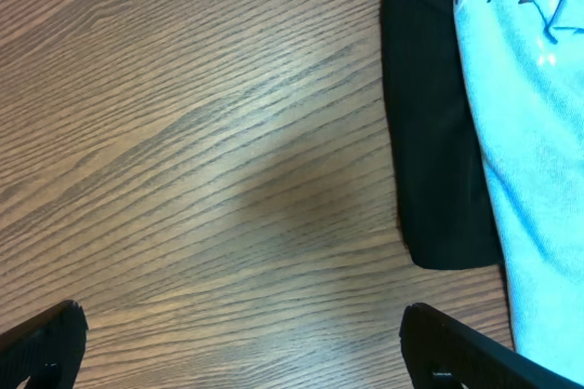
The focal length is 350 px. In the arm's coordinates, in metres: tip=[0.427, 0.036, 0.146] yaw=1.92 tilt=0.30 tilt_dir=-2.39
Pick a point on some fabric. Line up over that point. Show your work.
Fabric: at (525, 41)
Spot straight below the gripper: (269, 209)
Offset right in the image ~ 0.145 m
Offset up in the image ~ 0.106 m
Image right, in the arm's axes = (cos(yaw), sin(yaw)) = (cos(1.92), sin(1.92)) = (-0.342, 0.940)
Image up, in the arm's axes = (-sin(yaw), cos(yaw)) = (-0.940, -0.342)
Move = offset right * image right + offset up * image up = 0.145 * (-0.342, 0.940) + 0.106 * (-0.940, -0.342) = (-0.149, 0.100) m
Goal = tip + move = (0.427, 0.036) + (-0.149, 0.100) = (0.278, 0.136) m
Length of the move = sqrt((-0.149)**2 + 0.100**2) = 0.179 m
Lined up already (within 0.02 m)? 0.179 >= 0.02, so no
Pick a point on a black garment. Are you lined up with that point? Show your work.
Black garment: at (446, 212)
Spot straight below the gripper: (269, 209)
Offset right in the image ~ 0.111 m
Offset up in the image ~ 0.004 m
Image right, in the arm's axes = (cos(yaw), sin(yaw)) = (cos(1.92), sin(1.92)) = (-0.342, 0.940)
Image up, in the arm's axes = (-sin(yaw), cos(yaw)) = (-0.940, -0.342)
Move = offset right * image right + offset up * image up = 0.111 * (-0.342, 0.940) + 0.004 * (-0.940, -0.342) = (-0.042, 0.103) m
Goal = tip + move = (0.427, 0.036) + (-0.042, 0.103) = (0.385, 0.139) m
Length of the move = sqrt((-0.042)**2 + 0.103**2) = 0.111 m
Lined up (within 0.02 m)? 0.111 >= 0.02, so no
